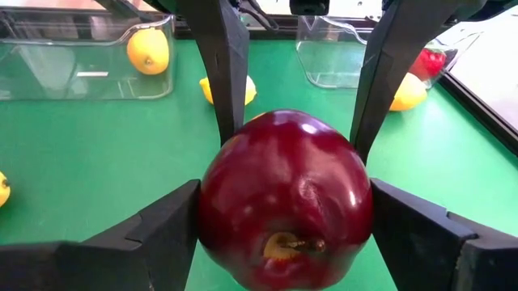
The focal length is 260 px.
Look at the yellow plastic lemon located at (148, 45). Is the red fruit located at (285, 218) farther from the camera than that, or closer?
closer
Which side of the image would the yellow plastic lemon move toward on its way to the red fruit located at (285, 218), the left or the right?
right
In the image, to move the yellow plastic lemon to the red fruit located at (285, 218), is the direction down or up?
down
